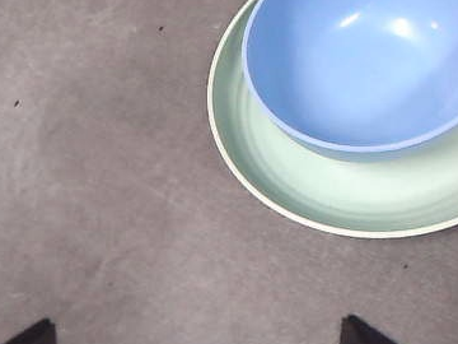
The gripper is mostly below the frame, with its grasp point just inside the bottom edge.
Q1. Do we move right or left to line up with the blue bowl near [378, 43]?
(A) left
(B) right
A1. (B)

Q2. Estimate the straight-line distance from the gripper tips to the green plate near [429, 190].
(A) 97 millimeters
(B) 243 millimeters
(C) 154 millimeters
A2. (B)

